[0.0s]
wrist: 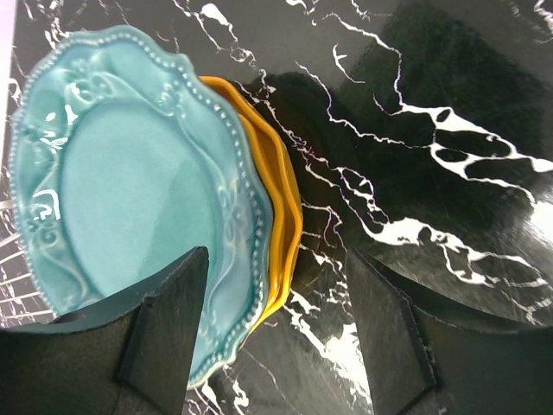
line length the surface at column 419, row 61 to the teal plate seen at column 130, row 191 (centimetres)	17.3
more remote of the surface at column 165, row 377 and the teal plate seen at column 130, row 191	teal plate seen at column 130, row 191
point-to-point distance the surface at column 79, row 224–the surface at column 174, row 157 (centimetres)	10.1
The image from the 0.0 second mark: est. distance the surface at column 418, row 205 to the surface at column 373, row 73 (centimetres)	7.4
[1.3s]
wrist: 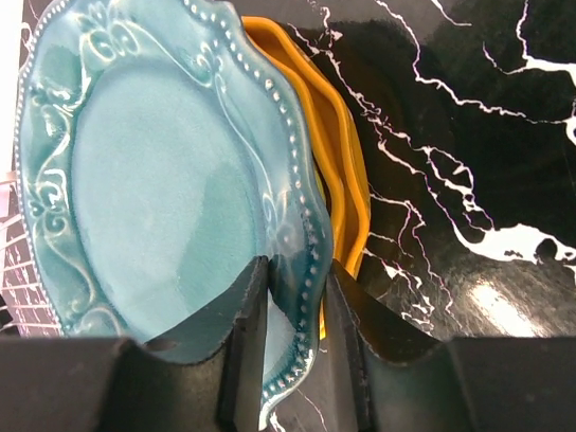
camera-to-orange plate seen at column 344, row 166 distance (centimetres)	17.1
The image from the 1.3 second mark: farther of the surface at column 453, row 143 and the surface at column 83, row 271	surface at column 83, row 271
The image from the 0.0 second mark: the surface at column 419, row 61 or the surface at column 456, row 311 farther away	surface at column 419, row 61
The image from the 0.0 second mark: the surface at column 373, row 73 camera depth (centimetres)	17.9
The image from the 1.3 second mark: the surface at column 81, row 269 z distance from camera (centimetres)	23.5
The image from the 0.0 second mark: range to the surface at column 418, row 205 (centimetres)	17.9
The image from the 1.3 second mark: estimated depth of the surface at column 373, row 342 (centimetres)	7.4
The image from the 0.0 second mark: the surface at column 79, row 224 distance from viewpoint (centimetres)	22.8
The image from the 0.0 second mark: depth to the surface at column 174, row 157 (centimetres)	18.0
